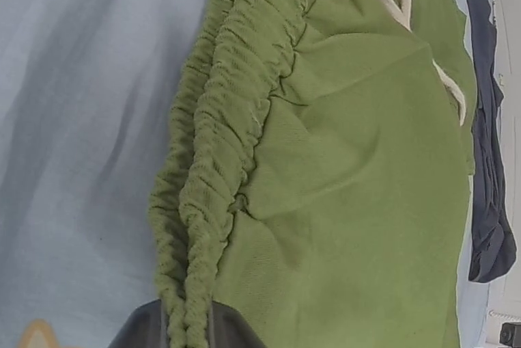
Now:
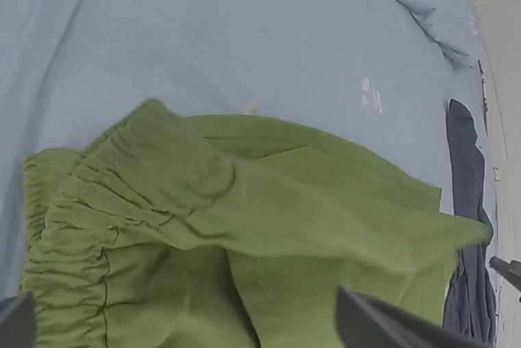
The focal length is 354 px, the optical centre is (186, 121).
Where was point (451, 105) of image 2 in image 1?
out of view
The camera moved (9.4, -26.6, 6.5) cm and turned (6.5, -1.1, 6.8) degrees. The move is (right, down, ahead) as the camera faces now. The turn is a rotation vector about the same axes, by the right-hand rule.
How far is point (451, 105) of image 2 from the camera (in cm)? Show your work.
Match in image 1: out of view, so can't triangulate
Depth ≈ 53.2 cm
